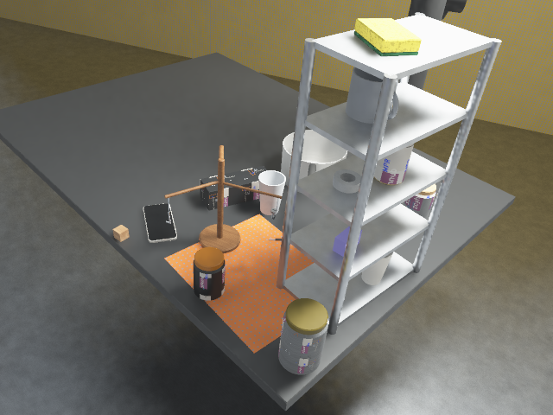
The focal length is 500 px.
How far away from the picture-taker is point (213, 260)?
111.8cm

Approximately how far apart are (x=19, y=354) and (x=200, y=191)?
947 mm

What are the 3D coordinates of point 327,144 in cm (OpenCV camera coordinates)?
(16.7, -20.3, 163.7)

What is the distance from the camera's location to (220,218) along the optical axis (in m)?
1.283

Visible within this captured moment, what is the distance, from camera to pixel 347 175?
1054mm

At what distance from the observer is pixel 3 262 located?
6.972ft

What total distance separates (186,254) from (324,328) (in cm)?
46.5

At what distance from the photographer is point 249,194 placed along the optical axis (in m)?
1.473

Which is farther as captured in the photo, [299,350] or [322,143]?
[322,143]

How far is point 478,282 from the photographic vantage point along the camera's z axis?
2.268 meters

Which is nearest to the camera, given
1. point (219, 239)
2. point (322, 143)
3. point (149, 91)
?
point (219, 239)

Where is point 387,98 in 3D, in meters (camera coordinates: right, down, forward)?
(0.171, -0.168, 0.775)

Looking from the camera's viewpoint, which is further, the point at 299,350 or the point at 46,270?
the point at 46,270

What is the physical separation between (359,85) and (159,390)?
4.212 ft

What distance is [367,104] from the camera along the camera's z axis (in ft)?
3.063

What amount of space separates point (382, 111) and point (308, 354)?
0.489 m

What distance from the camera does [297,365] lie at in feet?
3.309

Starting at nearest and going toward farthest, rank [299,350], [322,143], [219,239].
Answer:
[299,350] < [219,239] < [322,143]

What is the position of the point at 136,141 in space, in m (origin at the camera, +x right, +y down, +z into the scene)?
(-0.471, -0.223, 1.701)

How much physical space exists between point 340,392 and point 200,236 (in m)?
0.840

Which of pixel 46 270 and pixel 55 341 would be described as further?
pixel 46 270

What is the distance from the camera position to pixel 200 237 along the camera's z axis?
132.2 cm

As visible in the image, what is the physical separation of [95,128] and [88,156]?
7.29 inches
